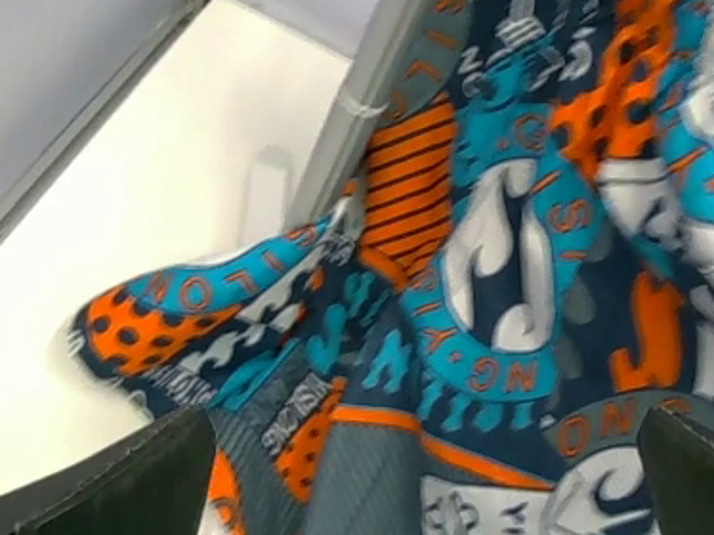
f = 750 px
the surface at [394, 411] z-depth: 44.8 cm
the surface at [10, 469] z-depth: 46.6 cm
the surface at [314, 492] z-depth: 45.4 cm
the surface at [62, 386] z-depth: 50.5 cm
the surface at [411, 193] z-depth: 46.8 cm
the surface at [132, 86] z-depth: 68.0 cm
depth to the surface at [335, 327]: 51.9 cm
